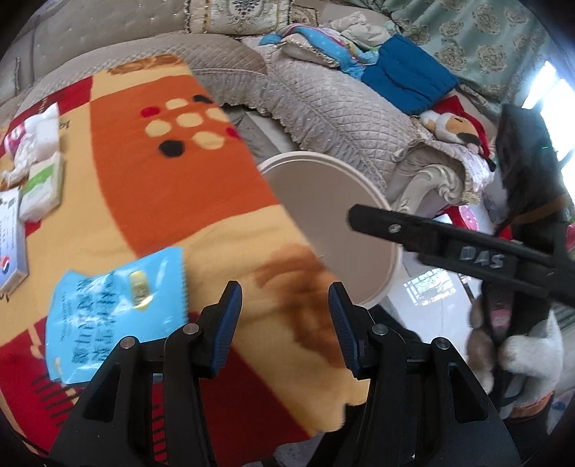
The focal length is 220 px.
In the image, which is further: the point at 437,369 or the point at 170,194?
the point at 170,194

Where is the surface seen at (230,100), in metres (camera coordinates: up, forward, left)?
(0.694, 0.969, 0.282)

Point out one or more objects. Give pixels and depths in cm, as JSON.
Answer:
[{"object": "light blue snack packet", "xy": [119, 305], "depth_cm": 9.4}, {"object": "bin", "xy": [323, 200], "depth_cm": 43.5}]

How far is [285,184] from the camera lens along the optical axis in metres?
0.384

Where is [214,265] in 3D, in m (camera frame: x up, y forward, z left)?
(-0.022, 0.154, 0.051)

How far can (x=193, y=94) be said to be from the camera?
0.843 ft

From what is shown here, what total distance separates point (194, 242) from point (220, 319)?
88mm

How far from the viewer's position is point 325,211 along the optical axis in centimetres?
45.7

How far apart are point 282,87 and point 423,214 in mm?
836

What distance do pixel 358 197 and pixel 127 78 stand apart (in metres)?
0.501

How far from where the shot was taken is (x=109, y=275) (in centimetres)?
9.6

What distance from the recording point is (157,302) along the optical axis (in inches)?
4.03

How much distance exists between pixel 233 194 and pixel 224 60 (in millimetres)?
979

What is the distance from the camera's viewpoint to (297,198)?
1.437 feet

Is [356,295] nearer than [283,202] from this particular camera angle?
Yes

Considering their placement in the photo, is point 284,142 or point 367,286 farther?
point 284,142

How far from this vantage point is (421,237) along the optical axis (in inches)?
3.52

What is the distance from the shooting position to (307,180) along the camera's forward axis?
0.393m
